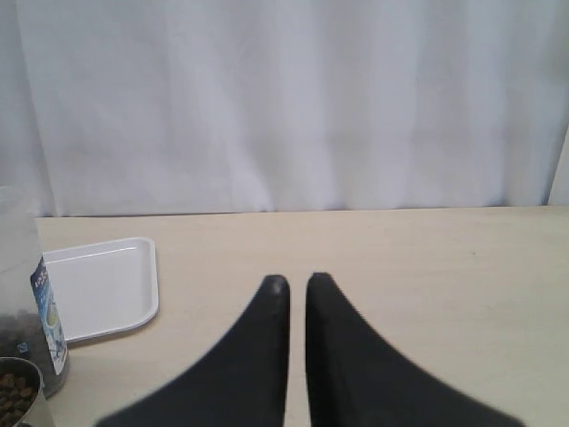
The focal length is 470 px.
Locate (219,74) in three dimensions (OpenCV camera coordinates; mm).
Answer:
(-87, -189, 634)

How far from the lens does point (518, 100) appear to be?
632 mm

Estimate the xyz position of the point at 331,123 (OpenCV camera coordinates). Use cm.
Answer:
(6.6, -12.7, 65.9)

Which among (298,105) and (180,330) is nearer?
(180,330)

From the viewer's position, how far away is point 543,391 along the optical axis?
388mm

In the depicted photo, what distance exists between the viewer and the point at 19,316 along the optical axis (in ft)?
1.210

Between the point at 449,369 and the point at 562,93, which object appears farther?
the point at 562,93

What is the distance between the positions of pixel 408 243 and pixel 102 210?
0.470m

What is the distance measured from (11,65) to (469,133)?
0.638m

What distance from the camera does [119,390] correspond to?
41.4 centimetres

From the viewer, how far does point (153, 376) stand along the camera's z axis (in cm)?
42.6

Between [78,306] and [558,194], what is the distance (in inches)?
25.91

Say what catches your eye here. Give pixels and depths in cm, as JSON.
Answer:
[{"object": "full mug", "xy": [5, 406], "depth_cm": 32.1}]

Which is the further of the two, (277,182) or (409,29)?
(277,182)

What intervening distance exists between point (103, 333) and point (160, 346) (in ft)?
0.202

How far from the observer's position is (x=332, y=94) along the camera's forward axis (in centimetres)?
64.0

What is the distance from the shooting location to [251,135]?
0.674m

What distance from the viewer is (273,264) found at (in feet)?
1.917
